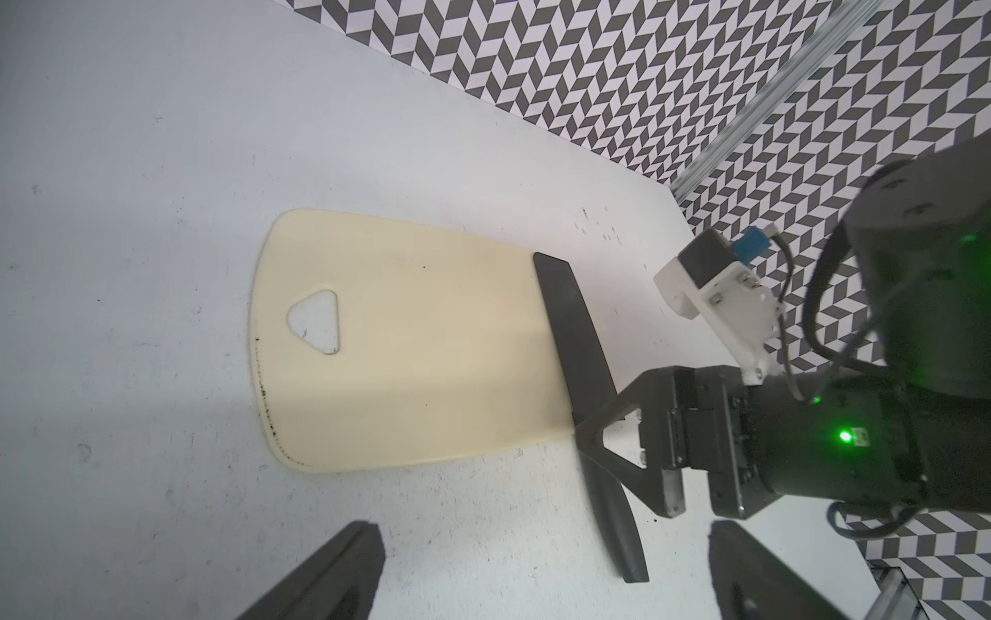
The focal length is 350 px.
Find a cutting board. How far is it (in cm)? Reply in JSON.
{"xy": [431, 377], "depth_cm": 26.3}
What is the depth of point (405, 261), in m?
0.303
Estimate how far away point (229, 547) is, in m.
0.167
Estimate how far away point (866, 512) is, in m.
0.155
